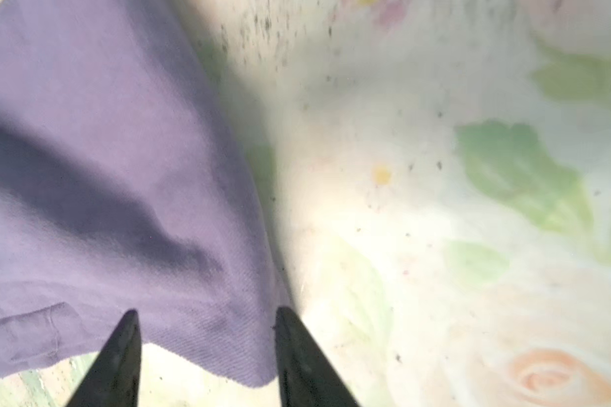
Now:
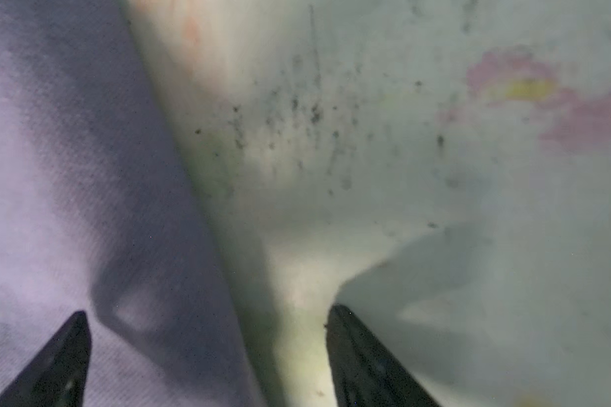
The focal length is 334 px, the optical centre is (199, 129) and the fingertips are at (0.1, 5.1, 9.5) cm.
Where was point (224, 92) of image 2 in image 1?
[215, 17]
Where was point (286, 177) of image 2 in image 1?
[252, 64]
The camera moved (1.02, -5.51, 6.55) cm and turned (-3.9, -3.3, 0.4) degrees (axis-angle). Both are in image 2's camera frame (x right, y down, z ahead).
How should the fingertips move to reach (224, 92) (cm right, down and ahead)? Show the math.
In image 1: (215, 17)
Lens distortion: small, but non-square pixels can throw off triangulation
Estimated depth: about 10.1 cm
Right of the camera = (x - centre x) * depth / focal length = (224 - 199) * 10.1 / 334 = 0.8 cm
Down from the camera = (y - centre y) * depth / focal length = (92 - 129) * 10.1 / 334 = -1.1 cm
From the fingertips = (right, down, depth) - fingertips = (0.8, -1.1, 10.1) - (0.1, 5.1, 9.5) = (0.7, -6.2, 0.6) cm
Would the fingertips close on that exact spot? no
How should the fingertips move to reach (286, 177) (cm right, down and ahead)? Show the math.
In image 1: (252, 64)
Lens distortion: small
With the camera's turn undone = (252, 64) rotated by (3.9, 3.3, -0.4) degrees = (272, 39)
Disparity in y = 39 - 177 = -138 px
Pixels from centre = 39 - 129 = -90 px
Depth = (focal length * move down - pixels from centre * move ahead) / disparity = (334 * (-5.51) - (-90) * 6.55) / (-138) = (-1840.34 - (-589.5)) / (-138) = -1250.84 / (-138) = 9.1 cm
Right of the camera = (x - centre x) * depth / focal length = (286 - 199) * 9.1 / 334 = 2.4 cm
Down from the camera = (y - centre y) * depth / focal length = (177 - 129) * 9.1 / 334 = 1.3 cm
From the fingertips = (right, down, depth) - fingertips = (2.4, 1.3, 9.1) - (0.1, 5.1, 9.5) = (2.3, -3.8, -0.4) cm
Would the fingertips close on that exact spot? no
